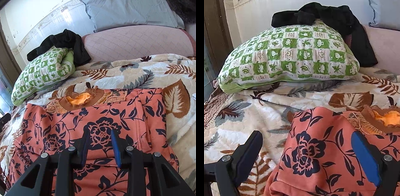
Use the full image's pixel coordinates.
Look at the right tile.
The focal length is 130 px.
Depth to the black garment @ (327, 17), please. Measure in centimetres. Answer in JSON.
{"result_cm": 44.0}
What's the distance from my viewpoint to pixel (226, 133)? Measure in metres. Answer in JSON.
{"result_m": 0.302}
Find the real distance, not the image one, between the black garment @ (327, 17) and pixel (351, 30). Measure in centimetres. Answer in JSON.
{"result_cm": 11.7}
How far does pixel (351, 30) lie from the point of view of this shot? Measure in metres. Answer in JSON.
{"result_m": 0.453}
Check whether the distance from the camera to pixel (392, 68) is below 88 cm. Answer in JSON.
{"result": true}
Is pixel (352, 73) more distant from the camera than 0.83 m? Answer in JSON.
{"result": false}
